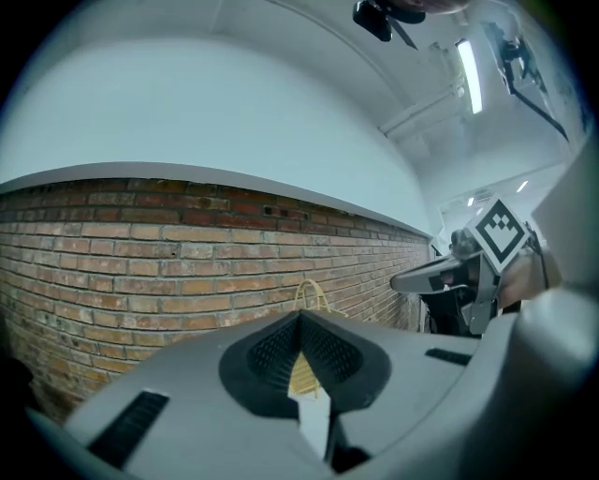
distance camera to the basket:
62 cm.
